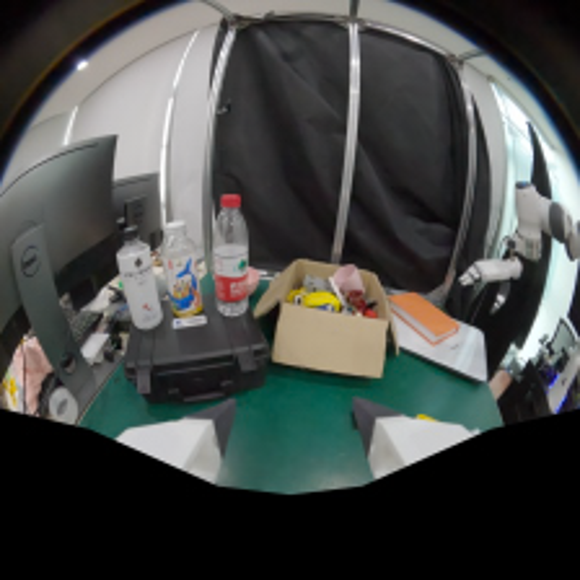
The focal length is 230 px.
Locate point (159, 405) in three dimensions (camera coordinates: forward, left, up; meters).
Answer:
(0.346, 0.256, -0.222)

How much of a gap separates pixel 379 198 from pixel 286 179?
0.329 m

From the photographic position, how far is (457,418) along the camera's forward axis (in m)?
0.336

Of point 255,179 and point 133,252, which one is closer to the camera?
point 133,252

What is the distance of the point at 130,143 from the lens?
1038mm

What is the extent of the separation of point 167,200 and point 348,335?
4.644 ft

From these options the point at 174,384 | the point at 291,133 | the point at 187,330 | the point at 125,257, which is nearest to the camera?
the point at 125,257

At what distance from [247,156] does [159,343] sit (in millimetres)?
674

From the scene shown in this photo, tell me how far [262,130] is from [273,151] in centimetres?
9.0

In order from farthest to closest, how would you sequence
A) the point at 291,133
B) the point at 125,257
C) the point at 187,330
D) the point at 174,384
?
the point at 291,133, the point at 187,330, the point at 174,384, the point at 125,257

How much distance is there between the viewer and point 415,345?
0.538 metres

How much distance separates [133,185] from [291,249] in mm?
634

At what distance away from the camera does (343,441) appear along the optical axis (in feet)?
1.074

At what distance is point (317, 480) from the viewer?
0.261m

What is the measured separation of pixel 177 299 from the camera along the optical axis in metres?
0.382

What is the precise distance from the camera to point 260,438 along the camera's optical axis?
325 mm

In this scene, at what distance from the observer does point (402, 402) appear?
39.7cm

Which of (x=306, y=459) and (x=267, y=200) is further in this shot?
(x=267, y=200)

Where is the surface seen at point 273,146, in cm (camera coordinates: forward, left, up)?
(66.9, 5.9, 50.6)

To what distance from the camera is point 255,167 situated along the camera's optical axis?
0.710 m

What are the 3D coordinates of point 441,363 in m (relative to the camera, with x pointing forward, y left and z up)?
(0.470, -0.394, -0.188)

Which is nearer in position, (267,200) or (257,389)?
(257,389)

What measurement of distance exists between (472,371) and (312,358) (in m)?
0.465
